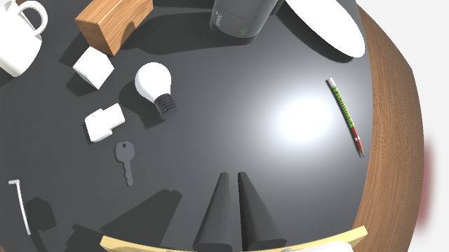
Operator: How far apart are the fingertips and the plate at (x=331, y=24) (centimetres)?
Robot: 35.7
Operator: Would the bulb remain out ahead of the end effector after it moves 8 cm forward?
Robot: no
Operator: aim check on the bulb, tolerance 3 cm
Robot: no
